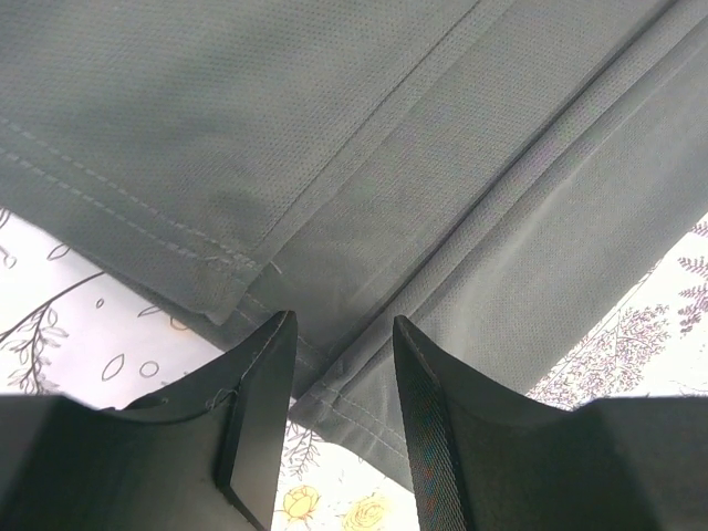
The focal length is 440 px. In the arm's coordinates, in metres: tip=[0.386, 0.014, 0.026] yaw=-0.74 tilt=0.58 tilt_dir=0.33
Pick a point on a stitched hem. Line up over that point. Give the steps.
Stitched hem: pixel (365, 399)
Where the gripper would land: (331, 305)
Offset right in the image ≈ 0.012 m
Offset up in the image ≈ -0.042 m
Image right, in the arm's axes = (cos(yaw), sin(yaw)) = (cos(-0.74), sin(-0.74)) = (0.738, -0.674)
Image up, in the arm's axes = (-sin(yaw), cos(yaw)) = (0.674, 0.738)
Move = offset right × image right + offset up × image up = 0.012 × (0.738, -0.674) + (-0.042) × (0.674, 0.738) = (-0.019, -0.039) m
Target = tip + move = (0.386, 0.014) + (-0.019, -0.039) = (0.367, -0.025) m
Length of the move = √((-0.019)² + (-0.039)²) = 0.043 m
Lined up to begin with (within 0.02 m)? 0.043 ≥ 0.02, so no
